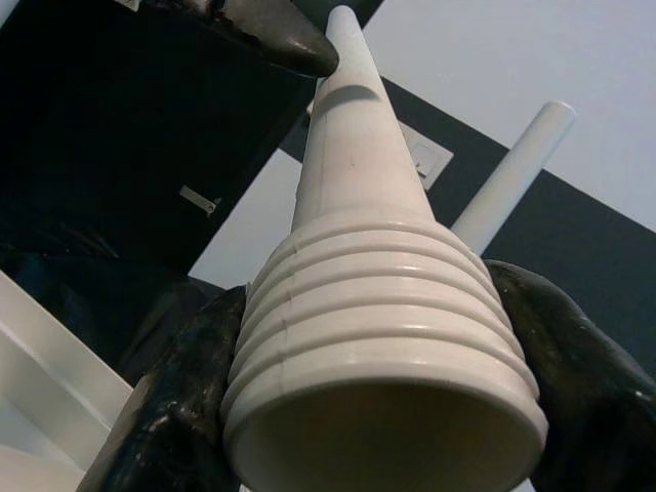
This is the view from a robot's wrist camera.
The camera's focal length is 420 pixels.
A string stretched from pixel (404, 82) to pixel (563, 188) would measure 35.4 centimetres.
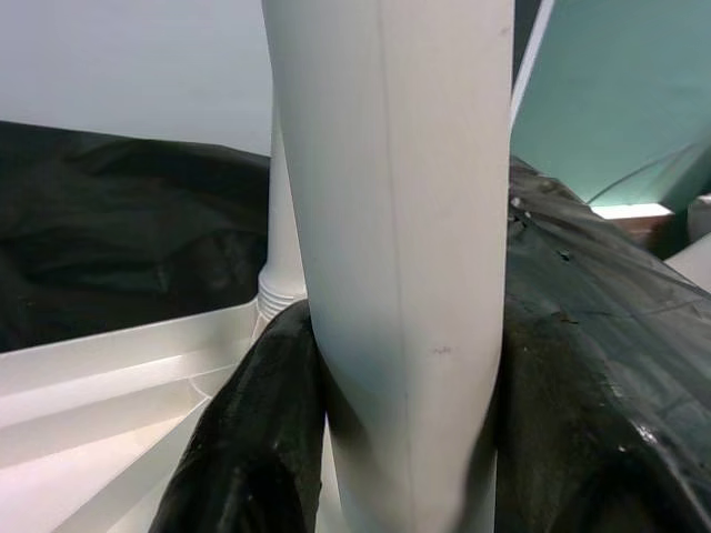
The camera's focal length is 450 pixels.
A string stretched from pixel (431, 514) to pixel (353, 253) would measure 4.9 centimetres.
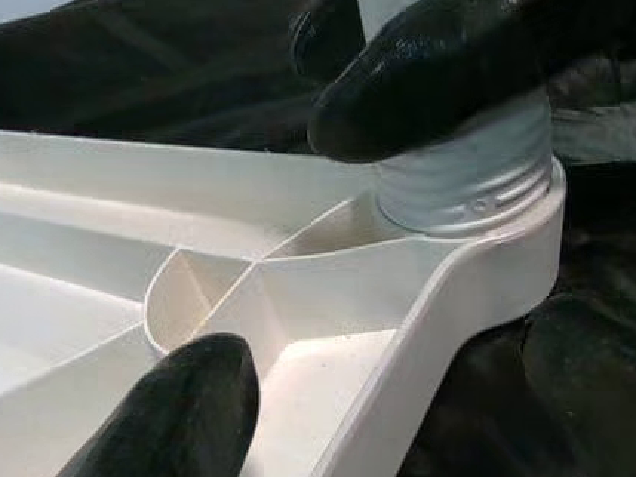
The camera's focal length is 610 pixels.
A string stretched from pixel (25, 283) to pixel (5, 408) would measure 11.2 centimetres.
